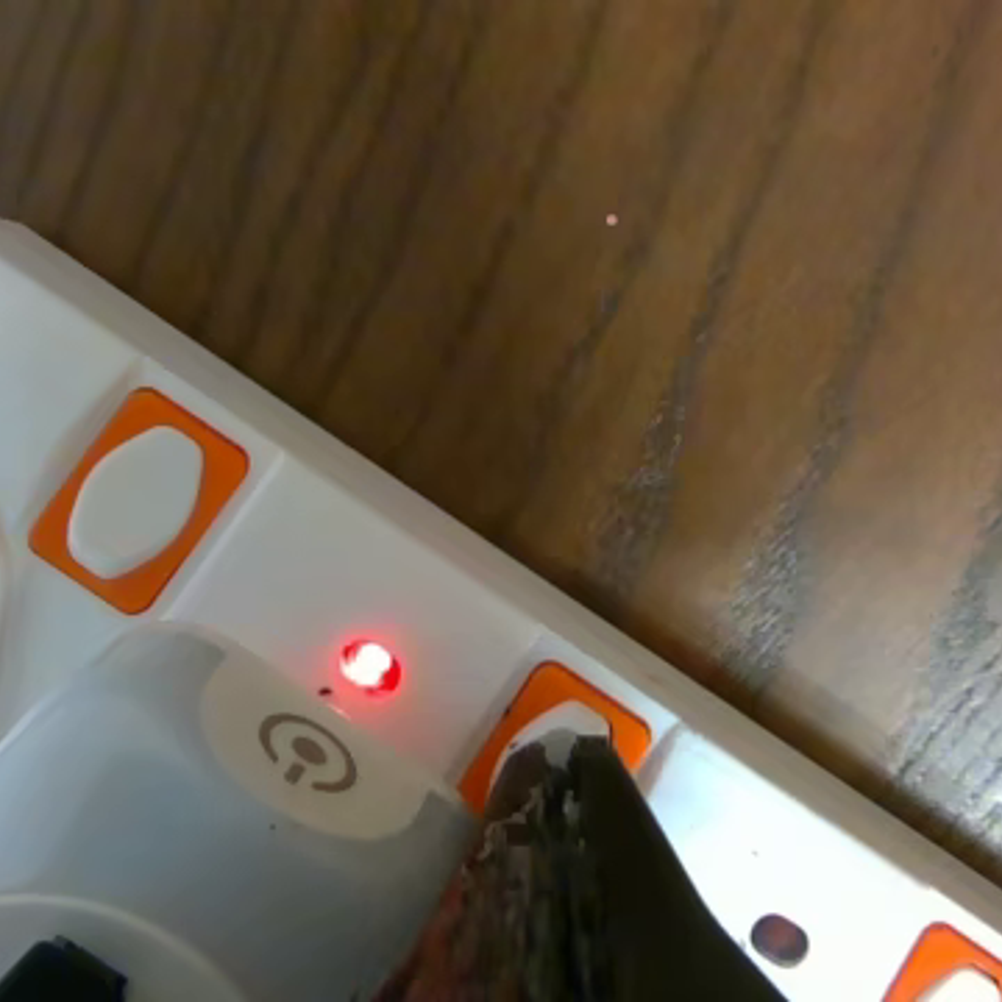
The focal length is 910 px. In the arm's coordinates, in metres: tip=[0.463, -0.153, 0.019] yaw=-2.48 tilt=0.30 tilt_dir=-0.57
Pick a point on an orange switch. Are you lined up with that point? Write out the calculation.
Orange switch: pixel (535, 713)
Where the gripper would land: (542, 718)
Gap right in the picture: about 0.002 m
Gap up in the picture: about 0.009 m
Picture right, in the arm's axes = (cos(yaw), sin(yaw)) = (cos(-2.48), sin(-2.48)) = (-0.789, -0.614)
Picture up, in the arm's axes = (-sin(yaw), cos(yaw)) = (0.614, -0.789)
Move = gap right * picture right + gap up * picture up = 0.002 * (-0.789, -0.614) + 0.009 * (0.614, -0.789) = (0.004, -0.008) m
Goal = tip + move = (0.463, -0.153) + (0.004, -0.008) = (0.467, -0.161) m
Distance to move = sqrt(0.004^2 + (-0.008)^2) = 0.009 m
Lined up (within 0.02 m)? 0.009 < 0.02, so yes
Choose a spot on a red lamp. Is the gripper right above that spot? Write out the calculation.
Red lamp: pixel (368, 666)
Where the gripper would land: (542, 718)
Gap right in the picture: about -0.017 m
Gap up in the picture: about 0.014 m
Picture right, in the arm's axes = (cos(yaw), sin(yaw)) = (cos(-2.48), sin(-2.48)) = (-0.789, -0.614)
Picture up, in the arm's axes = (-sin(yaw), cos(yaw)) = (0.614, -0.789)
Move = gap right * picture right + gap up * picture up = -0.017 * (-0.789, -0.614) + 0.014 * (0.614, -0.789) = (0.022, -0.001) m
Goal = tip + move = (0.463, -0.153) + (0.022, -0.001) = (0.485, -0.154) m
Distance to move = sqrt(0.022^2 + (-0.001)^2) = 0.022 m
Lined up (within 0.02 m)? 0.022 >= 0.02, so no
